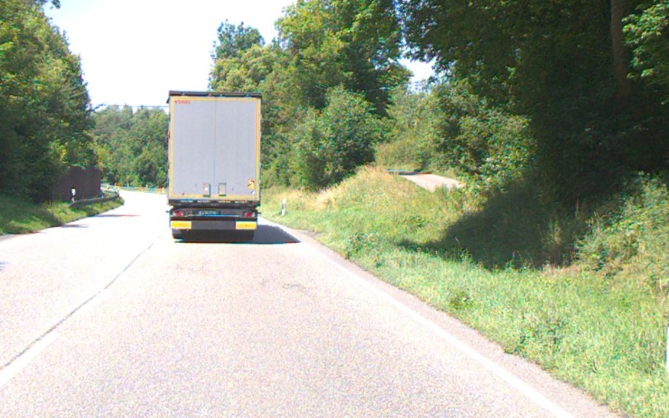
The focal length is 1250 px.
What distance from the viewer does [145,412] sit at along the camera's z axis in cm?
855

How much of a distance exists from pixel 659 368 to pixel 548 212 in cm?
1806

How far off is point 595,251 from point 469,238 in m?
9.74

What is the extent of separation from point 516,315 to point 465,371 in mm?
2975

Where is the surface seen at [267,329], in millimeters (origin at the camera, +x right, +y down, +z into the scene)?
(-737, 1265, 13782)

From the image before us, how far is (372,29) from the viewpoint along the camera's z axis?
83.6ft

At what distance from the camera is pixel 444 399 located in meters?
9.38

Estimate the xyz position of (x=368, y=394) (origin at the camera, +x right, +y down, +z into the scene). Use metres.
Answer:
(0.25, 1.32, 9.44)

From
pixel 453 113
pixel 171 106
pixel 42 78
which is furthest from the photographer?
pixel 42 78

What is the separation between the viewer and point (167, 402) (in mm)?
8930

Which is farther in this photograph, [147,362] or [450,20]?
[450,20]

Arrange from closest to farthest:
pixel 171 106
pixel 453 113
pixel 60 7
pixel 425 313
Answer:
pixel 425 313 → pixel 171 106 → pixel 453 113 → pixel 60 7

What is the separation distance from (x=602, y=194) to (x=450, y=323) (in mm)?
11480

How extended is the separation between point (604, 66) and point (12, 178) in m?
42.2

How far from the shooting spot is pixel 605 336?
1108 cm

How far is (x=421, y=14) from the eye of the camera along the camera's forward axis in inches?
1123

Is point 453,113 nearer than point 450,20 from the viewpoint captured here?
No

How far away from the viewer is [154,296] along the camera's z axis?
699 inches

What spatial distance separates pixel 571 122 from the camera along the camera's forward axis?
24721 mm

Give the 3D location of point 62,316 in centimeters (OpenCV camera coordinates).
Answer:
(-327, 123, 1491)

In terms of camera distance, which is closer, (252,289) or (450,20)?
(252,289)

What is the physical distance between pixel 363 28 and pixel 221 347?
46.5 ft

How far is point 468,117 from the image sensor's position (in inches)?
1625
